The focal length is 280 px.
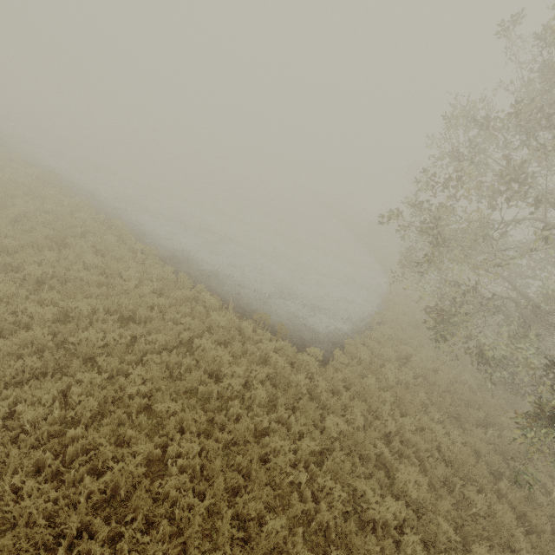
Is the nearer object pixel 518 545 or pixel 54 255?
pixel 518 545

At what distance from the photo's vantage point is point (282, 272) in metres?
15.9

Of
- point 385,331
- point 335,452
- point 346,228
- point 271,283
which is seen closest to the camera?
point 335,452

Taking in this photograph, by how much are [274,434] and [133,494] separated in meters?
2.93

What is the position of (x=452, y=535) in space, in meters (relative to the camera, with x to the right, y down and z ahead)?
(3.45, 5.09, 5.47)

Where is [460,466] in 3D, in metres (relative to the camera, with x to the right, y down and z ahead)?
(4.79, 4.92, 7.24)

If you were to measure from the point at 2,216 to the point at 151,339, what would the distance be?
23.8 ft

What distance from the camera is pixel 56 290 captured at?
7.27m

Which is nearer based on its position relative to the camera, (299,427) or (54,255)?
(299,427)

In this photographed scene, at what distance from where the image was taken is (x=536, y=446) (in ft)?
20.9

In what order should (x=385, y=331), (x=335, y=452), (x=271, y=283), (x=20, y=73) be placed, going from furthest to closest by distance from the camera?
(x=20, y=73), (x=271, y=283), (x=385, y=331), (x=335, y=452)

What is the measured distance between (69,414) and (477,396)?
12721 millimetres

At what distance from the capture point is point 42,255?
8109 millimetres

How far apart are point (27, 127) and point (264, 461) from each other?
103ft

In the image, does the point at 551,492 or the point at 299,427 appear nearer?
the point at 299,427

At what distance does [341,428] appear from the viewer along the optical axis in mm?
6754

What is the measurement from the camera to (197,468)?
16.3ft

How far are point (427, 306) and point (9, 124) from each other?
3204cm

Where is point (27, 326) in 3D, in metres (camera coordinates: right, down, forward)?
(-5.77, 1.13, 6.40)

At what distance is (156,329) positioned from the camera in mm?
7461
